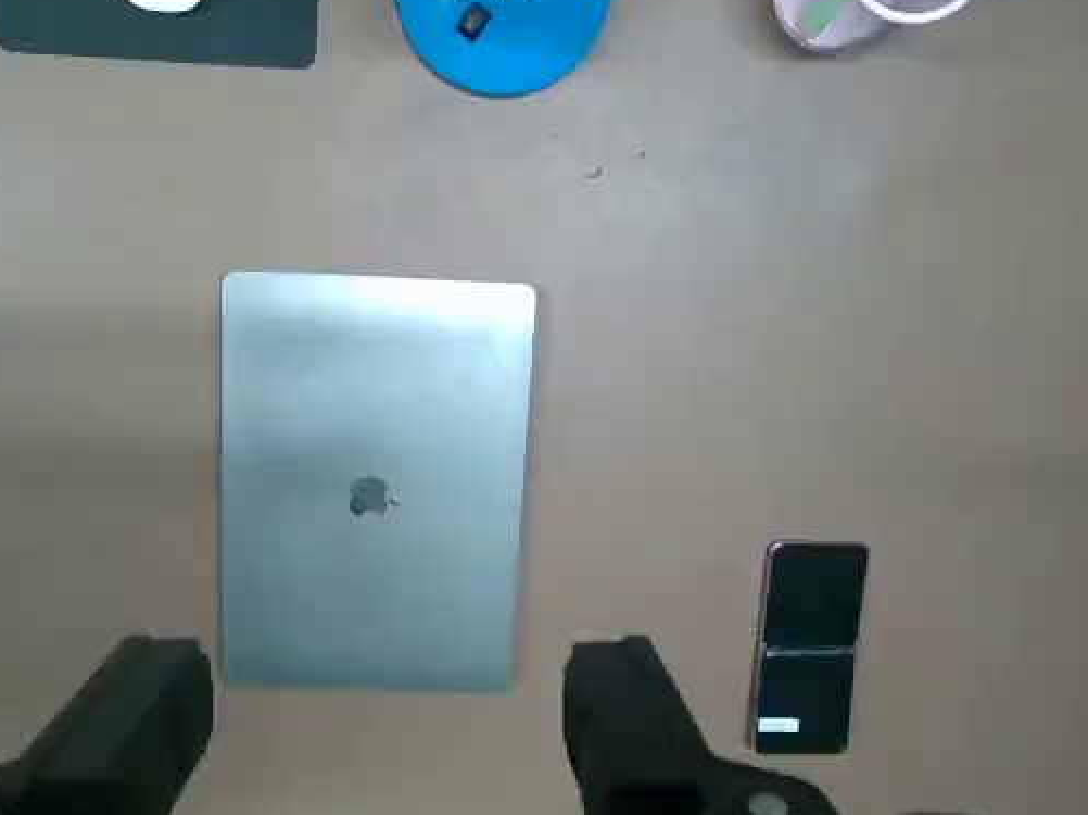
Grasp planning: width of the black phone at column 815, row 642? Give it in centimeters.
The black phone at column 815, row 642 is roughly 7.5 cm across.
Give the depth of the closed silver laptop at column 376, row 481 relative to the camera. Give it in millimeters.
Measured from the camera, the closed silver laptop at column 376, row 481 is 597 mm away.
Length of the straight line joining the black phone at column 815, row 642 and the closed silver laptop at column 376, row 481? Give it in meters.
In the real scene, the black phone at column 815, row 642 and the closed silver laptop at column 376, row 481 are separated by 0.350 m, point to point.
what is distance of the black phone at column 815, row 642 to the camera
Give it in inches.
The estimated depth of the black phone at column 815, row 642 from the camera is 24.6 in.
